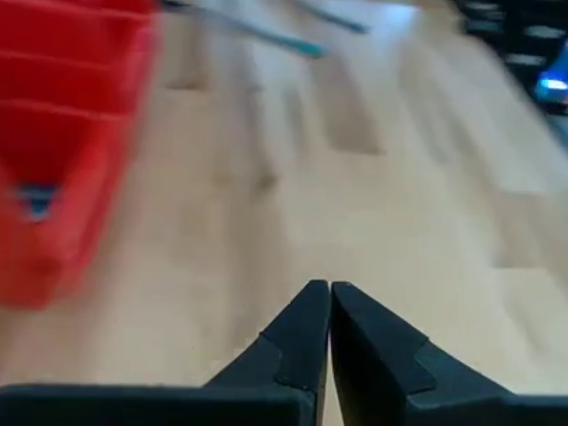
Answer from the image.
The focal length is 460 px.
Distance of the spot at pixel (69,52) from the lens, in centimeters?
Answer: Roughly 20.8 cm.
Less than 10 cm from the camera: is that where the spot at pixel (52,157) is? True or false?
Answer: False
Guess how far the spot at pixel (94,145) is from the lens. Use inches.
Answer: 8.5 in from the camera.
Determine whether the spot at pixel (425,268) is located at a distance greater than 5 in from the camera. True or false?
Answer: True
